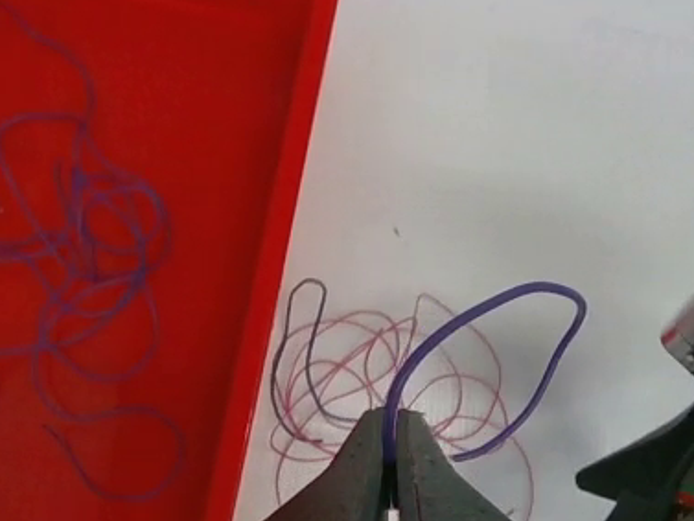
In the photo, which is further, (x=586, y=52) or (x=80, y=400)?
(x=586, y=52)

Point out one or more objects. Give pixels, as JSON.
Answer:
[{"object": "purple strand", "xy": [514, 293]}]

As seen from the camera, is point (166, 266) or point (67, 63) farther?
point (67, 63)

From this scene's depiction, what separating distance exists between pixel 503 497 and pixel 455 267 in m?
0.150

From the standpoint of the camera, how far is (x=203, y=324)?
0.447 meters

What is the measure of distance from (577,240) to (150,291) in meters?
0.278

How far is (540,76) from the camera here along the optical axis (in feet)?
1.649

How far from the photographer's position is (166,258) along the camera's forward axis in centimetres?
45.6

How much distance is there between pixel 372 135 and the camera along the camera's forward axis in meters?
0.488

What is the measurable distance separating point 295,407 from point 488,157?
0.688 feet

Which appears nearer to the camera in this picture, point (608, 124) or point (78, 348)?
point (78, 348)

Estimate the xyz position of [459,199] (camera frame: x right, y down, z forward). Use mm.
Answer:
(71, -39, 478)

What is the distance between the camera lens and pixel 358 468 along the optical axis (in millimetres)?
103

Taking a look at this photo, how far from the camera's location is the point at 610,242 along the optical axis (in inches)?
18.70

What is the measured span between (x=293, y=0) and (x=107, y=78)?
0.130m

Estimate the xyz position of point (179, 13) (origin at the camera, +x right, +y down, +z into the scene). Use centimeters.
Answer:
(-11.3, -16.1, 49.9)

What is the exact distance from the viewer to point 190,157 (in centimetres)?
47.4

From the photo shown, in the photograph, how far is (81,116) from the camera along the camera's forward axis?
1.571 feet
